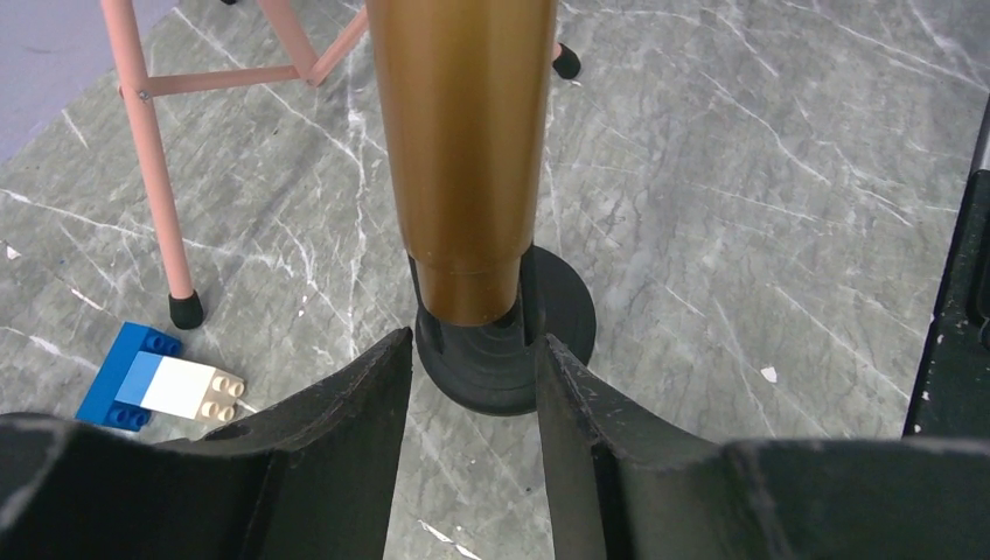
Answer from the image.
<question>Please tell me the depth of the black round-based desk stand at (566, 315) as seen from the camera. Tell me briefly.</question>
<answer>That's 31.7 cm.</answer>
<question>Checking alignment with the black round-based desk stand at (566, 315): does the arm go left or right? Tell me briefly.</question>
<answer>Right for the black round-based desk stand at (566, 315).</answer>
